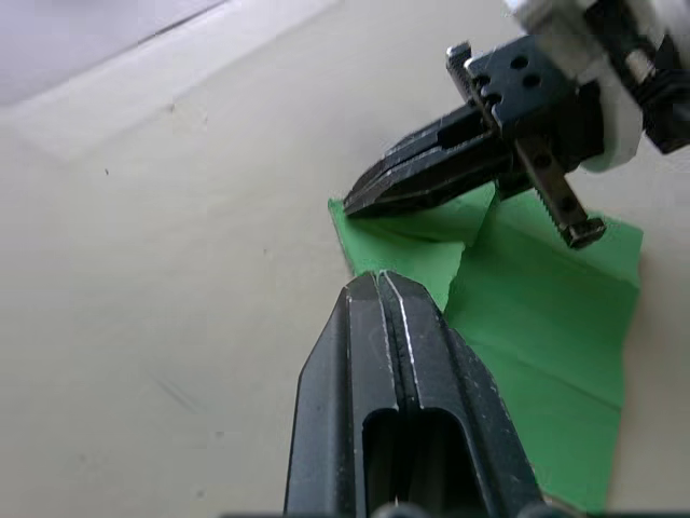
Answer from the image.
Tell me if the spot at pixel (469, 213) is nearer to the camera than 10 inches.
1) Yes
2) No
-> 1)
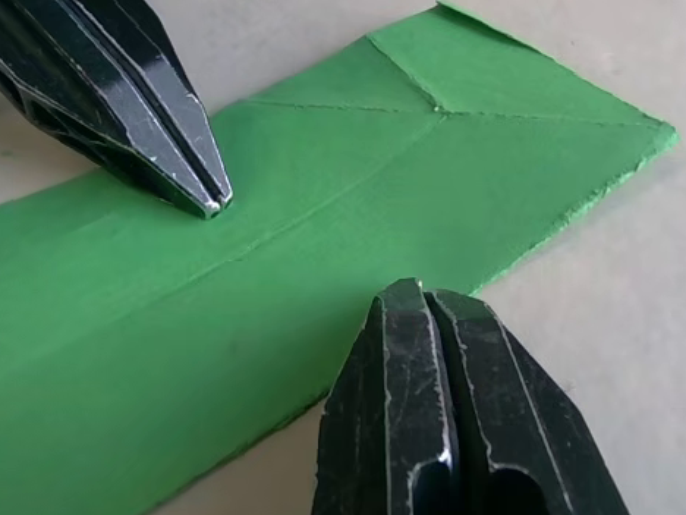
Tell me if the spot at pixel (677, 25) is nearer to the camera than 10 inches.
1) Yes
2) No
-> 1)
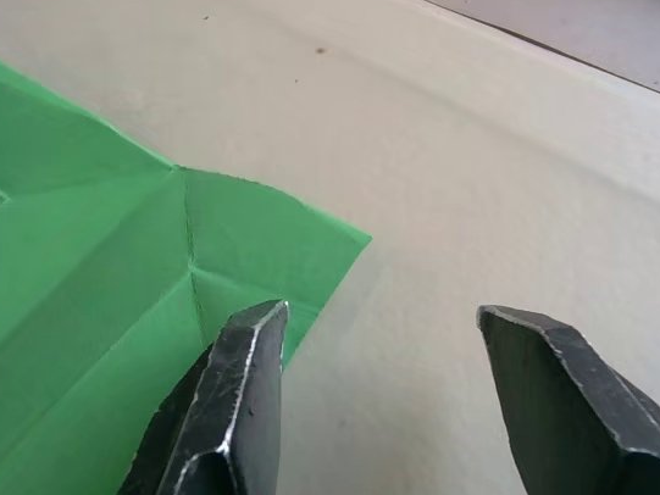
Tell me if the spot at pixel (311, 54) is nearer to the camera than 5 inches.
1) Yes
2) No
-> 2)
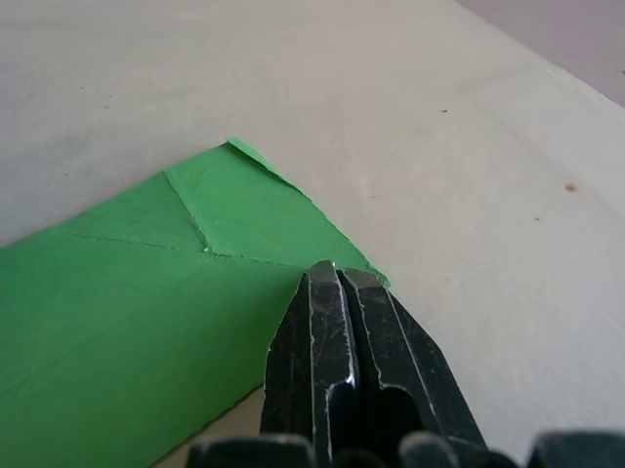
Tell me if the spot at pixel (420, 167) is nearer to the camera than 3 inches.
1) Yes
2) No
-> 2)
